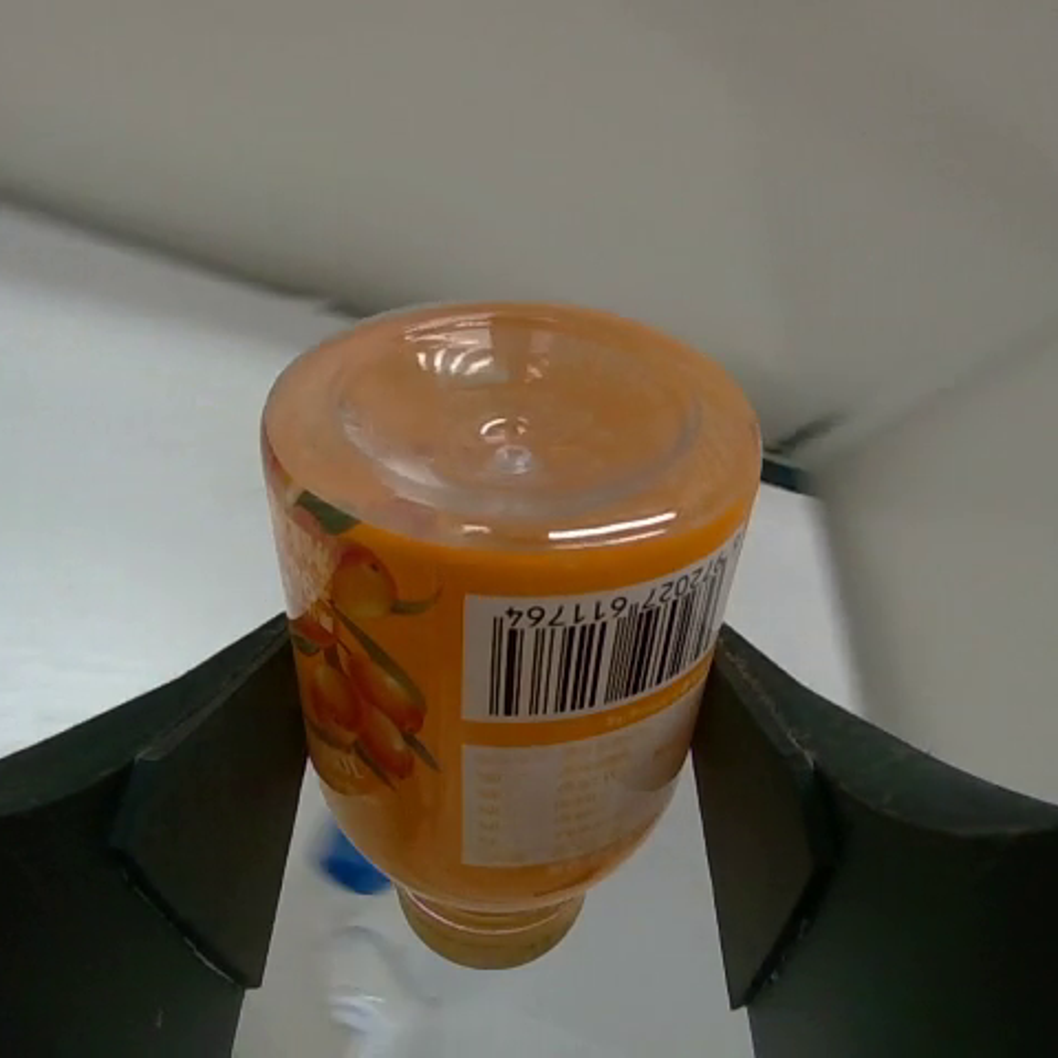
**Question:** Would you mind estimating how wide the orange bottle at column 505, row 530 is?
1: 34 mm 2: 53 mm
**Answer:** 2

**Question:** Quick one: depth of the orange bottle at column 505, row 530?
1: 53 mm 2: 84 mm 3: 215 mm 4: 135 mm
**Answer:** 2

